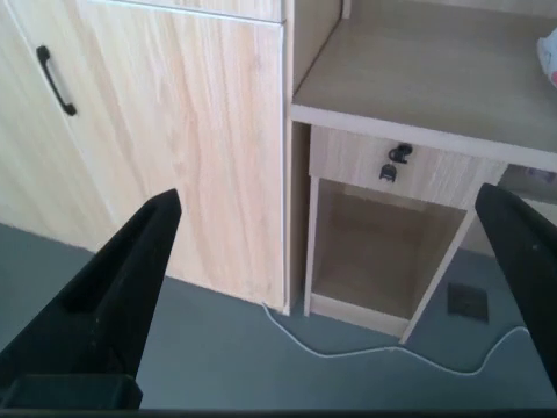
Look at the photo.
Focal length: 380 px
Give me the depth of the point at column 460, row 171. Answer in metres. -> 0.582
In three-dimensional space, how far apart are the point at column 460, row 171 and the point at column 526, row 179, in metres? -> 0.117
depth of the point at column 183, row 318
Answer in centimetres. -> 108.6
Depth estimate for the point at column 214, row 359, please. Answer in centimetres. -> 101.6
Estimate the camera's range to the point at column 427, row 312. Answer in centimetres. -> 109.8
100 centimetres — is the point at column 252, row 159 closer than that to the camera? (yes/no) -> yes
